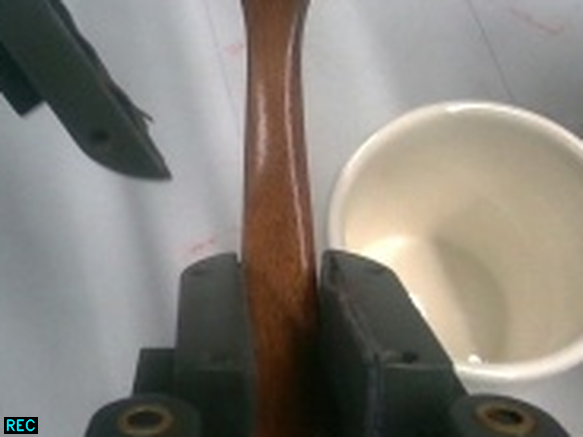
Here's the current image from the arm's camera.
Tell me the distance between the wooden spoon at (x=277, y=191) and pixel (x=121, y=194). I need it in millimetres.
Around 137 mm
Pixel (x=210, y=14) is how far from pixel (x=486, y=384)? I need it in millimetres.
Around 173 mm
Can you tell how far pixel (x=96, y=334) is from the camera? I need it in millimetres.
Around 204 mm
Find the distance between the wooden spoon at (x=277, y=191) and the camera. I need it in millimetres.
Around 98 mm
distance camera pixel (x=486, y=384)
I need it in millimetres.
Around 139 mm
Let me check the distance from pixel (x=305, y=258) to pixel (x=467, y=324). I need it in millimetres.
Around 118 mm
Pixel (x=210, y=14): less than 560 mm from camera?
Yes
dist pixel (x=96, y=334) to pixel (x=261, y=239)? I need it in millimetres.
Around 125 mm
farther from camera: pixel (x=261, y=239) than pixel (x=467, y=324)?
No
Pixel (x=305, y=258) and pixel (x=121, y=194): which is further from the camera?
Pixel (x=121, y=194)
